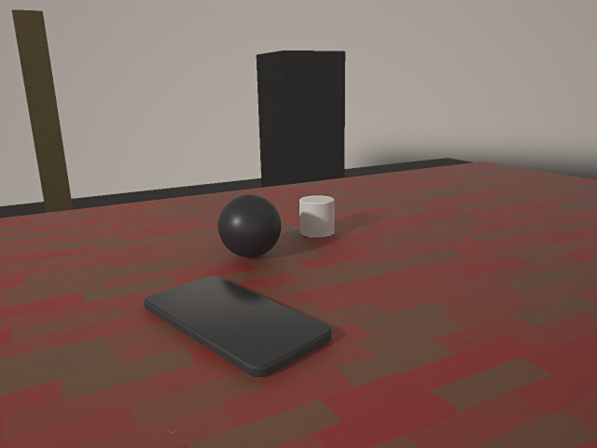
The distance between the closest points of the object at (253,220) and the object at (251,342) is 50 mm.
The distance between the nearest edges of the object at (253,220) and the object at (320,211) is 53 mm.
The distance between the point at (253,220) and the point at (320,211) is 112 mm.
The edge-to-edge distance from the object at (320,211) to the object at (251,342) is 160 mm.
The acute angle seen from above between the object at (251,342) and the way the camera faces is 44°.
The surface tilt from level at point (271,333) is 0°.
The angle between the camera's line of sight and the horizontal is 16°.
